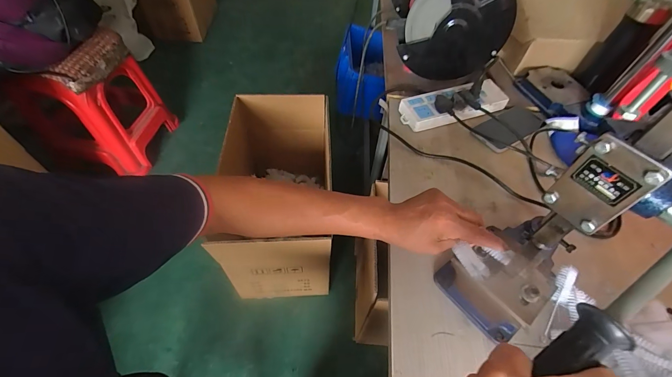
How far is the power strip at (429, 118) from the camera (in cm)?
66.8
